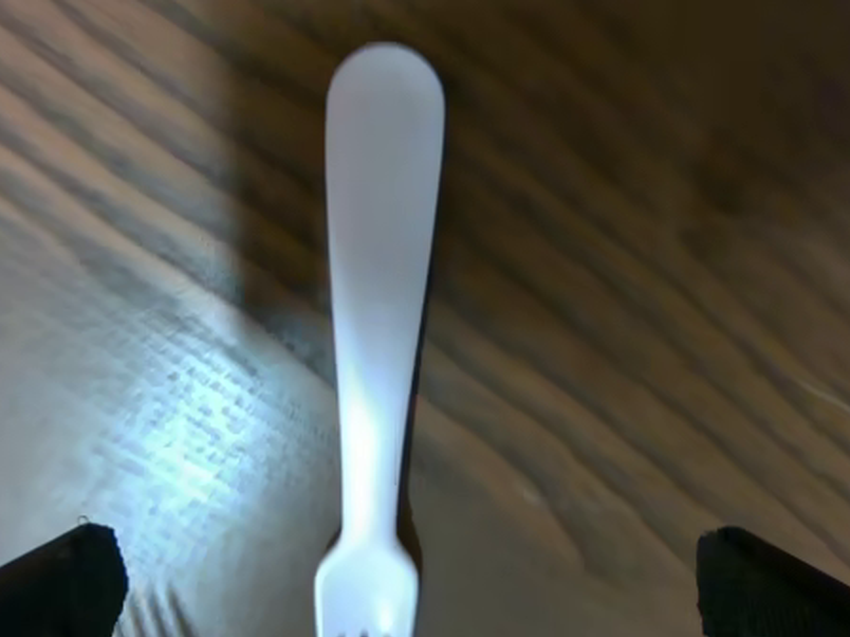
In the gripper's frame, the fork near 386,91 sits relative to its pointing line, up or down, at 0.063 m up.
The gripper's remaining advance to be level with the fork near 386,91 is 0.061 m.
